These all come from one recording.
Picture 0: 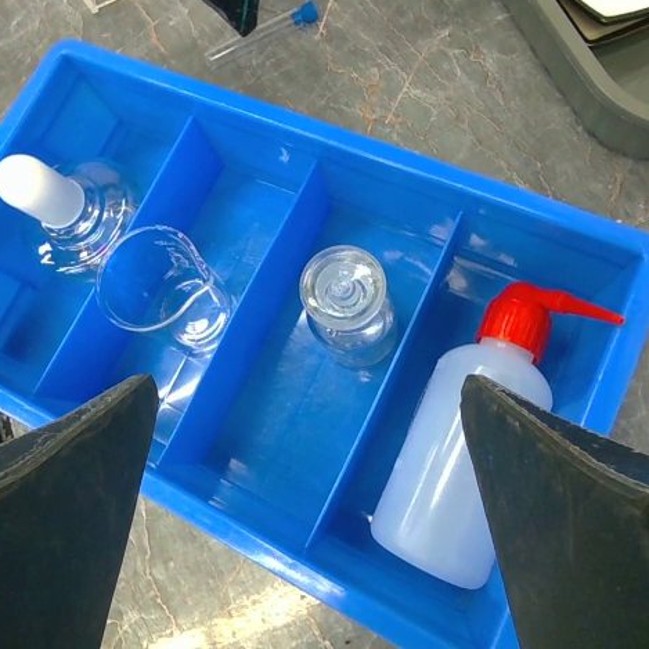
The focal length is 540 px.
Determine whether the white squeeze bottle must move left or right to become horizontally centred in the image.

left

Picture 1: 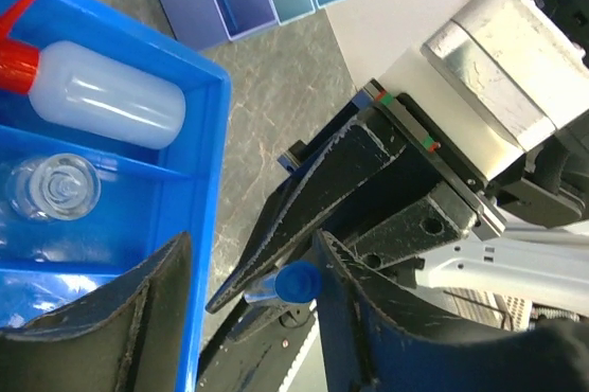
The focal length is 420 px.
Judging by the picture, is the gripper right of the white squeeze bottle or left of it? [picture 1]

right

